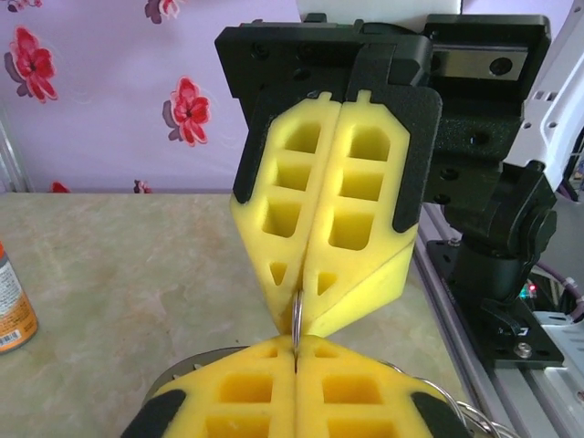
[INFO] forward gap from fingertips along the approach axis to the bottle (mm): 169
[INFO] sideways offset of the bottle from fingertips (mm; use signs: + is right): -261
